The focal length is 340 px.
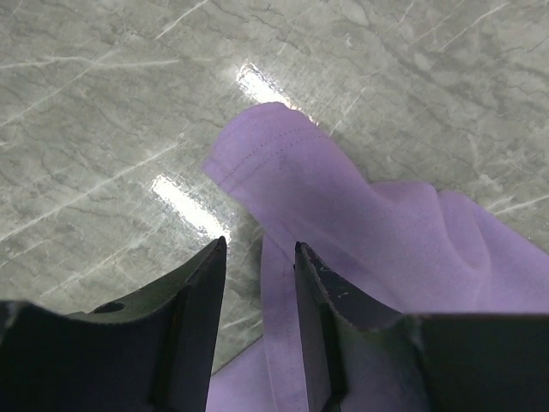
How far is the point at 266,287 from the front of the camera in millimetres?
176

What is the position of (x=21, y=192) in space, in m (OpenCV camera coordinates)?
(-0.136, -0.008, 0.179)

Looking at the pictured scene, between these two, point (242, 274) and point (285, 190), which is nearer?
point (285, 190)

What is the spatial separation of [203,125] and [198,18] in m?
0.05

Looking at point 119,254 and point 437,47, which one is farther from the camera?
point 119,254

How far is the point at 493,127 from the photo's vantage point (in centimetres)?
16.1

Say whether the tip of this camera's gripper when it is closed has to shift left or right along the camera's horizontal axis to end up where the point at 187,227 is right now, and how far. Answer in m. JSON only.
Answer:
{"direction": "left", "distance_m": 0.039}

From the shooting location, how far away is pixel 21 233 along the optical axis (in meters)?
0.18

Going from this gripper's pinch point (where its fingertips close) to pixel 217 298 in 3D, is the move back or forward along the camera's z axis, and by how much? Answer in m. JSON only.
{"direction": "back", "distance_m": 0.024}

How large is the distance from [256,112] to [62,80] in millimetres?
102

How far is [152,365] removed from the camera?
0.06 metres

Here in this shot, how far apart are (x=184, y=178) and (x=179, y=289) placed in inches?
3.67

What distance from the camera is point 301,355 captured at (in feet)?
0.58

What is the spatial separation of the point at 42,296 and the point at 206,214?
0.355 ft

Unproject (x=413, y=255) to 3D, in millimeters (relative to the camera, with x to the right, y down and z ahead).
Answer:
(60, 20, 144)

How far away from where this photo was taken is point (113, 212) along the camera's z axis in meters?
0.18

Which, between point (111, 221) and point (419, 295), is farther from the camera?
point (111, 221)

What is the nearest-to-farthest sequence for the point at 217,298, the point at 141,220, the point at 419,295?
the point at 217,298, the point at 419,295, the point at 141,220

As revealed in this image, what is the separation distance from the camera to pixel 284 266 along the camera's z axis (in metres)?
0.17

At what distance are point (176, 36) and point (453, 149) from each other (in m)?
0.15

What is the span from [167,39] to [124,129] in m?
0.05

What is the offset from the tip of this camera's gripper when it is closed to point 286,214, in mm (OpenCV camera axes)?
(12, -15, 12)

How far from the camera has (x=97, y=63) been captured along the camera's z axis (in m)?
0.17

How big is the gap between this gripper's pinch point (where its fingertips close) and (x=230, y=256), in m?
0.04

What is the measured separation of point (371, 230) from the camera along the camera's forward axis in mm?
147

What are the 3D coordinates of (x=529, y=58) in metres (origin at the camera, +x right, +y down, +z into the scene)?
(0.120, -0.070, 0.155)

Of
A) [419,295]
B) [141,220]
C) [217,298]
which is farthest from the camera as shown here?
[141,220]
